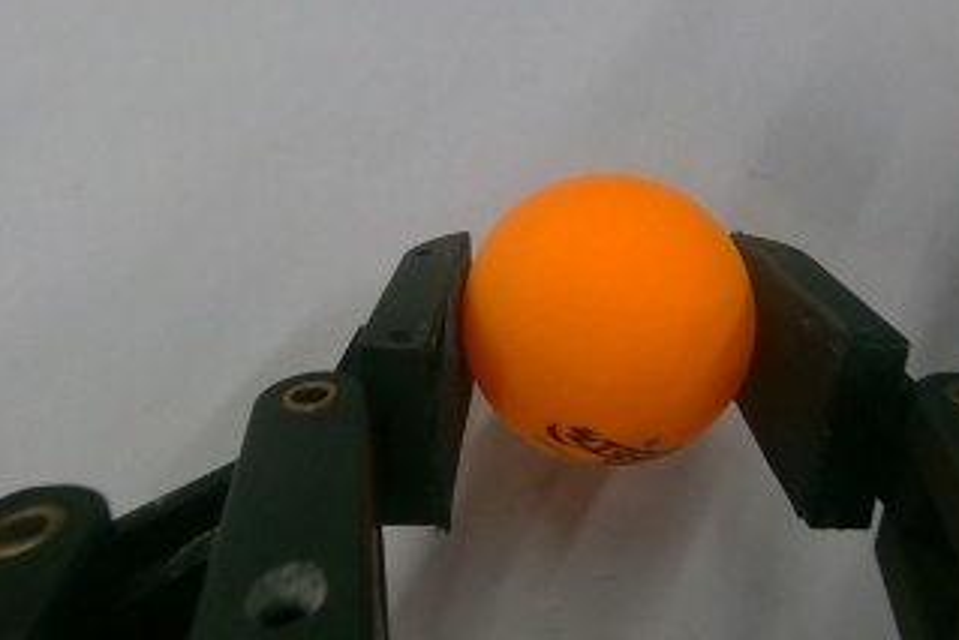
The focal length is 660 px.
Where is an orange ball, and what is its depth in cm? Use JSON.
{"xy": [608, 320], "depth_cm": 6.7}
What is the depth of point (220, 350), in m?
0.123
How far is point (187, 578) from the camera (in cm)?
6.3
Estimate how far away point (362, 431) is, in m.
0.064
